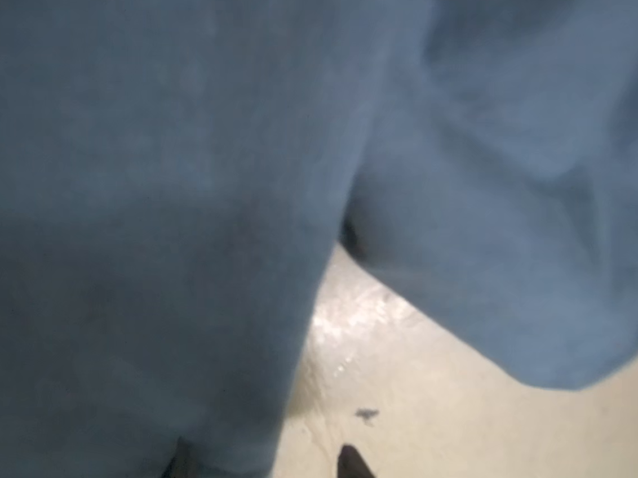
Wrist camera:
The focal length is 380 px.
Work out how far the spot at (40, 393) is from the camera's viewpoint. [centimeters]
8.7 cm
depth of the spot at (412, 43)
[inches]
3.2 in
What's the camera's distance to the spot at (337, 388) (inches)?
4.4 in
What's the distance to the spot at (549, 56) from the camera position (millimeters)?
87 mm
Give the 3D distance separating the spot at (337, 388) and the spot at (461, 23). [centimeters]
8.9 cm
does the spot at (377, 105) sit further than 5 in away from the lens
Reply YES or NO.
NO
